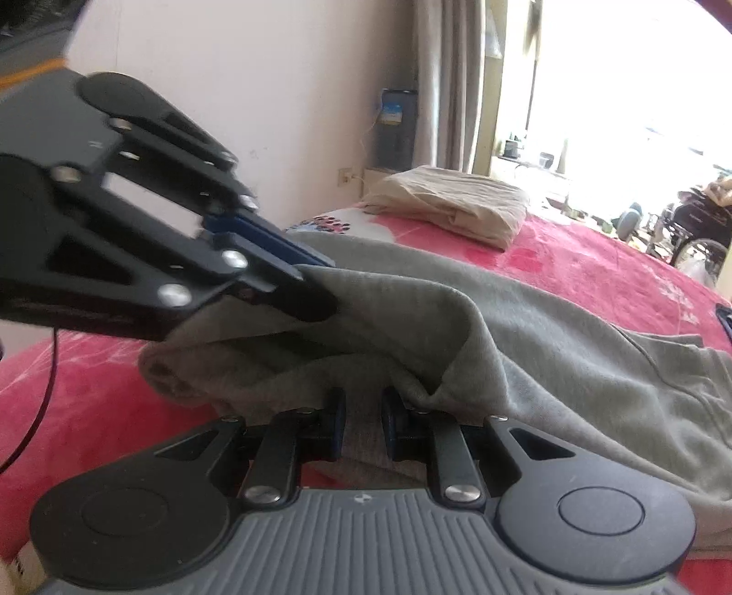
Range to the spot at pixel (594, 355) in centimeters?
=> ~21.0 centimeters
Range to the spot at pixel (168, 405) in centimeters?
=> ~17.9 centimeters
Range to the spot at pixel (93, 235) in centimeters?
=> ~6.3 centimeters
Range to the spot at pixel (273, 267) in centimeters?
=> ~10.8 centimeters
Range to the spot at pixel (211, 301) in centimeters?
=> ~9.2 centimeters
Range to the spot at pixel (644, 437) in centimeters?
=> ~14.6 centimeters
